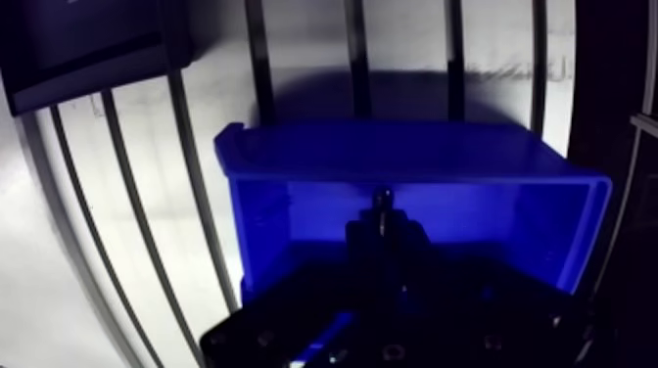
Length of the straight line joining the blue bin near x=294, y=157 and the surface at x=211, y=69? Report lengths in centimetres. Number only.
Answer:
8.2
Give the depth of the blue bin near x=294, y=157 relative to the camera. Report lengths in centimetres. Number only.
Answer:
14.5
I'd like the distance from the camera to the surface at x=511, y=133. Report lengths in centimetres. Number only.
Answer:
17.0
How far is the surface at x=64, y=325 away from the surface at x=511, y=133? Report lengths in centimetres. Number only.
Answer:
40.1
